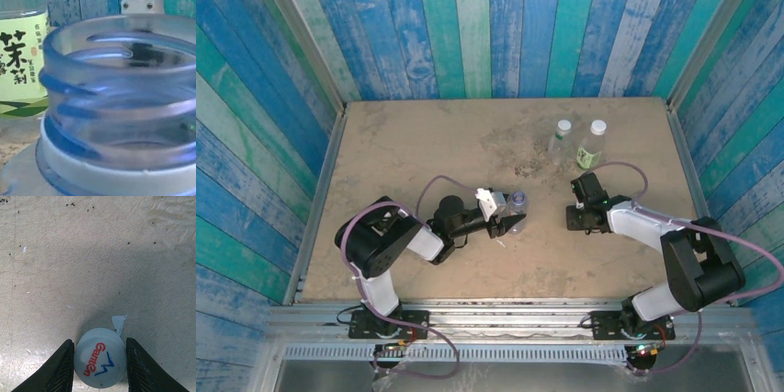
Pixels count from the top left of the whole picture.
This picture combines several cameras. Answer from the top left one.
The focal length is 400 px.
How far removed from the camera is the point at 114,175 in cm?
6.4

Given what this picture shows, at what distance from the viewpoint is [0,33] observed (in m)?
0.32

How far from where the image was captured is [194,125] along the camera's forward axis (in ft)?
0.21

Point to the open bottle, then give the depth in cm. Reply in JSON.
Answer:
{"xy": [140, 184], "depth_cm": 6.3}

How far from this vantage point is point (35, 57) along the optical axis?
13.28 inches

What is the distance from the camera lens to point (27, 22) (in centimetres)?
32.4

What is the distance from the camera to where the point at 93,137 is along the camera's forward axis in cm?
6.7

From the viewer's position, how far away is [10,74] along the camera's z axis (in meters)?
0.34

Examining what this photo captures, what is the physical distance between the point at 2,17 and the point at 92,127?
10.68 inches

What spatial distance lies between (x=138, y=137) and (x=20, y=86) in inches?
11.43

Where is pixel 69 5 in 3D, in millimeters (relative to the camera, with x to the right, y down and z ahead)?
(-52, -172, 757)

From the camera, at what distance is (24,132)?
1.224ft

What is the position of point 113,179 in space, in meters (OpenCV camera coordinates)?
(0.003, 0.013, 0.064)
